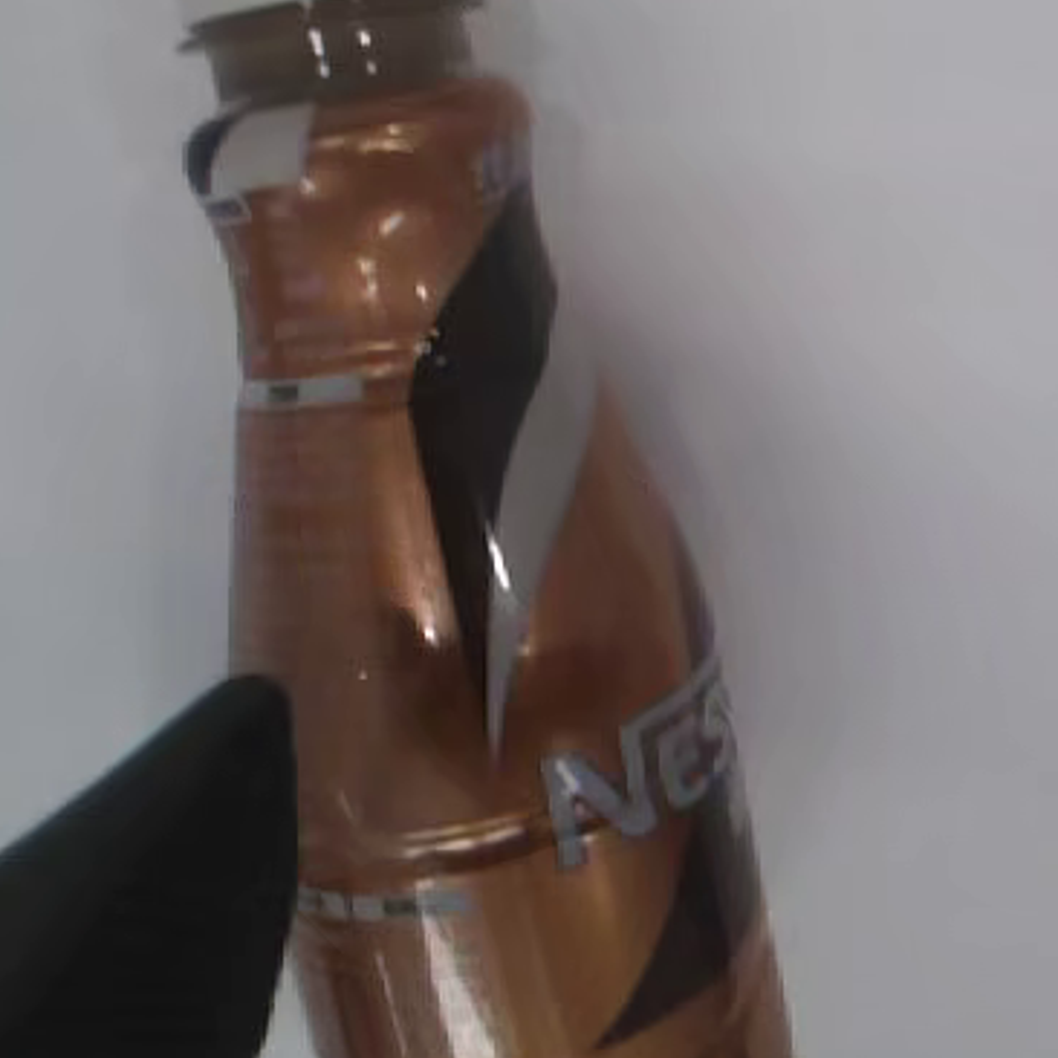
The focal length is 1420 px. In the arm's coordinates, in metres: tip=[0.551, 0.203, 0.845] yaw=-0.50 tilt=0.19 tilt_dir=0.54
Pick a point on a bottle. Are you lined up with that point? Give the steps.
Bottle: pixel (536, 955)
Spot straight below the gripper: (660, 629)
Offset right in the image ≈ -0.013 m
Offset up in the image ≈ -0.032 m
Image right, in the arm's axes = (cos(yaw), sin(yaw)) = (cos(-0.50), sin(-0.50)) = (0.878, -0.479)
Image up, in the arm's axes = (-sin(yaw), cos(yaw)) = (0.479, 0.878)
Move = offset right · image right + offset up · image up = -0.013 · (0.878, -0.479) + (-0.032) · (0.479, 0.878) = (-0.027, -0.022) m
New position = tip + move = (0.551, 0.203) + (-0.027, -0.022) = (0.524, 0.181) m
Length of the move = √((-0.027)² + (-0.022)²) = 0.035 m
Lined up (within 0.02 m)? 0.035 ≥ 0.02, so no
